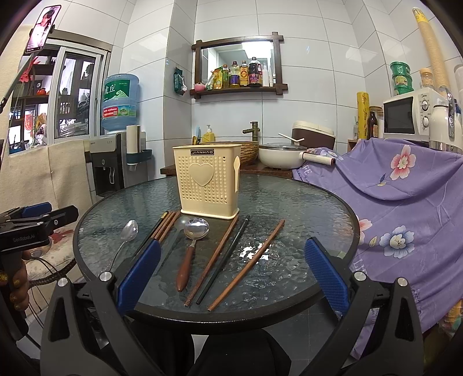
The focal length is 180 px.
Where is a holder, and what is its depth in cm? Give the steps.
Location: (207, 182)
Endpoints: (205, 216), (206, 144)
Apparent size = sqrt((206 - 205)**2 + (216 - 144)**2) = 72 px
True size ~ 15.8 cm
Depth = focal length * true size / apparent size = 180 * 15.8 / 72 = 39.5 cm
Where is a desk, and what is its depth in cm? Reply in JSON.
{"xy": [304, 202], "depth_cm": 47.0}
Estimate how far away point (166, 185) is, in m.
0.669
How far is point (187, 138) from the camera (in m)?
1.383
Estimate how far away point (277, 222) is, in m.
0.364
